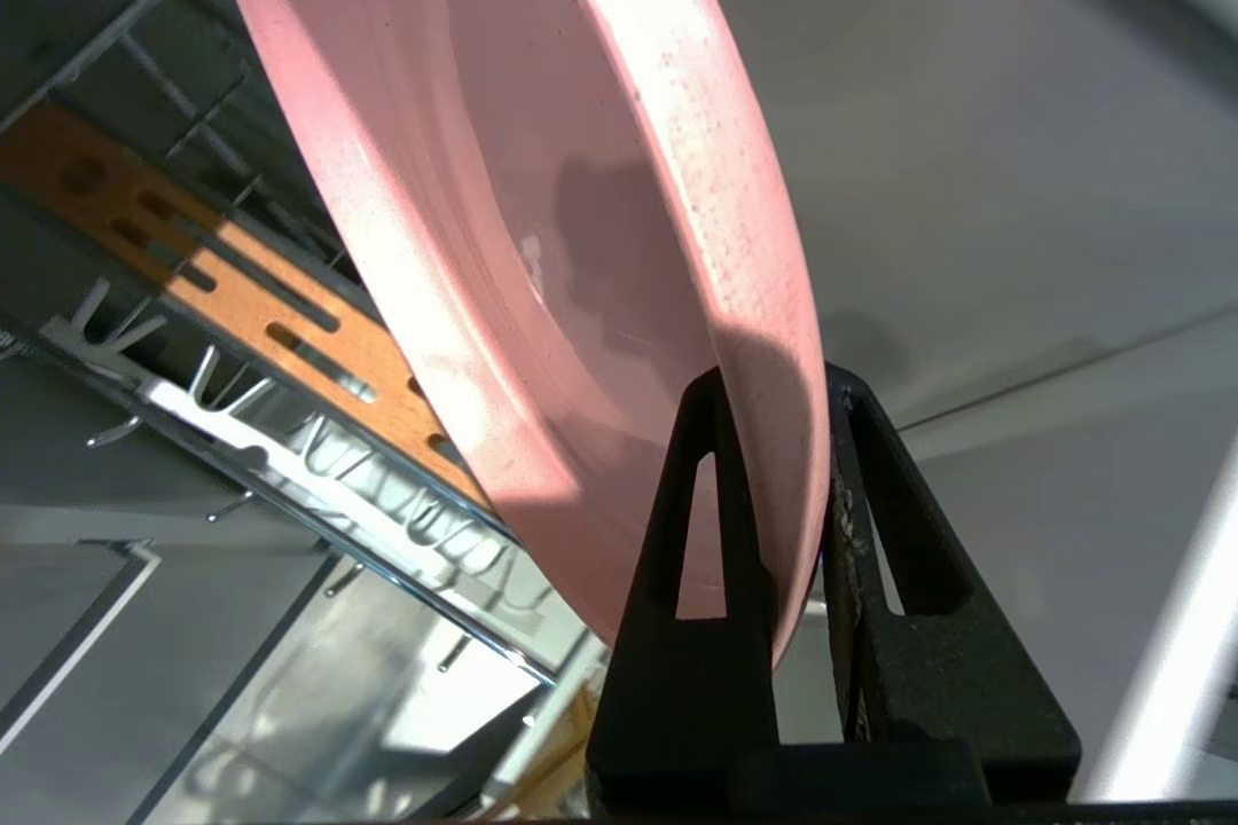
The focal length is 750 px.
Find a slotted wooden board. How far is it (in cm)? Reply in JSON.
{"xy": [60, 162], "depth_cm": 37.9}
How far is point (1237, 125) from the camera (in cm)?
25.5
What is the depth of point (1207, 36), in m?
0.236
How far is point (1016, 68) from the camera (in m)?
0.277
